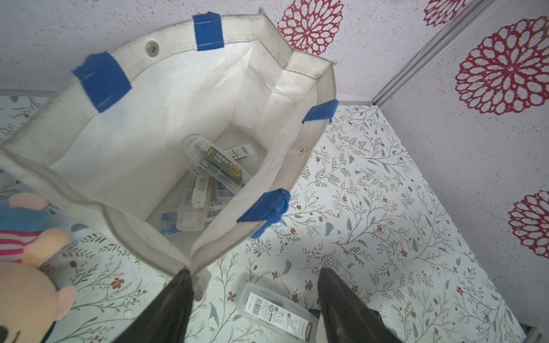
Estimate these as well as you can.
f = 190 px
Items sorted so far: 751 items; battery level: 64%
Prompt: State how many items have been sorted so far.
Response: 751 items

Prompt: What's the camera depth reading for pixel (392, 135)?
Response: Approx. 25.2 in.

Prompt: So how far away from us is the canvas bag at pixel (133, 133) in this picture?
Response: Approx. 8.6 in.

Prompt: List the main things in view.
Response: White container with blue tape, small labelled plastic items, plush toy, dark gripper fingers

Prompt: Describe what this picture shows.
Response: A white open container with blue tape on its rim holds some small plastic items on a floral surface, with another labelled item near two dark gripper fingers and part of a plush toy at the left.

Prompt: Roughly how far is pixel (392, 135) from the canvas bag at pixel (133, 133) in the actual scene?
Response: Approx. 28.5 in.

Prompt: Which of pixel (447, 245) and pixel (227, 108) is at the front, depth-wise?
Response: Pixel (227, 108).

